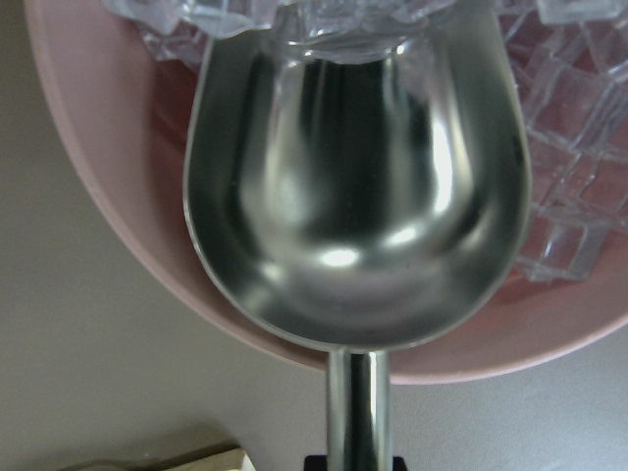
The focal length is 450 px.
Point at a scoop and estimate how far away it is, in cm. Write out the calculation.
Pixel: (356, 196)
Opposite edges: (205, 268), (526, 220)
Size in pixels = sqrt((526 - 205)^2 + (268 - 220)^2) = 325 px
Physical size: about 9.2 cm
Distance from the camera = focal length * physical size / size in pixels = 450 * 9.2 / 325 = 12.7 cm
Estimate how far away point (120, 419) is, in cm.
26.9
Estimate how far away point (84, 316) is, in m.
0.245
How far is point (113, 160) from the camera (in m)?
0.143
